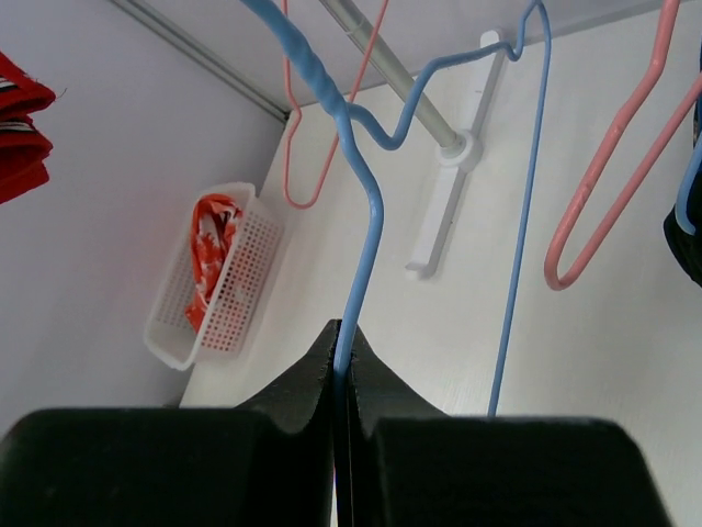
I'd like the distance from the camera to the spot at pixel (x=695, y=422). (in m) I'd estimate 0.330 m.
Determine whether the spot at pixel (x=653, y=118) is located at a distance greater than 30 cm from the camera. Yes.
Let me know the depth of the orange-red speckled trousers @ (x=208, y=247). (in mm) It's roughly 727 mm from the lens.
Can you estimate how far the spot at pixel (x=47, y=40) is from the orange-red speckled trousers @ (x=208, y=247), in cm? About 45.6 cm apart.
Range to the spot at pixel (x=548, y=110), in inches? 20.4 in or so.
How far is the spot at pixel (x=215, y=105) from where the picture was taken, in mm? 944 mm, roughly.
